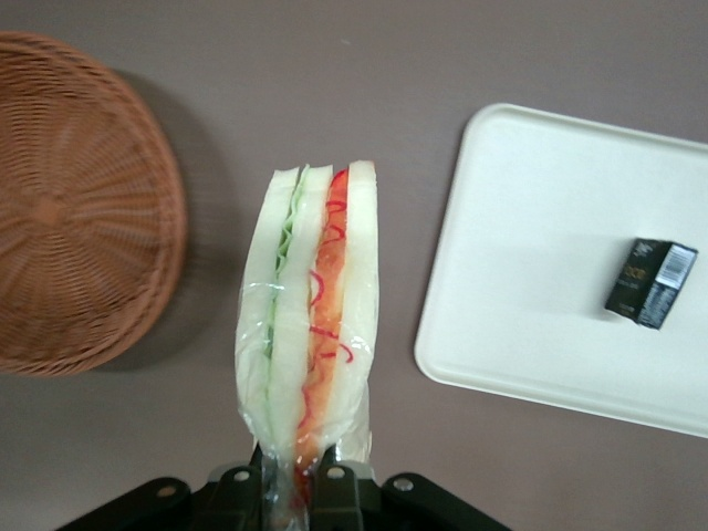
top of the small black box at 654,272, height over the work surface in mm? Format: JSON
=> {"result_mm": 53}
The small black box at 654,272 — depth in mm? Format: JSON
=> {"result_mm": 356}
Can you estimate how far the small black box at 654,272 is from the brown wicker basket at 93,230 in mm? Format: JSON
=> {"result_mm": 501}
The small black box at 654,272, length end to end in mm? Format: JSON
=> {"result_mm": 70}
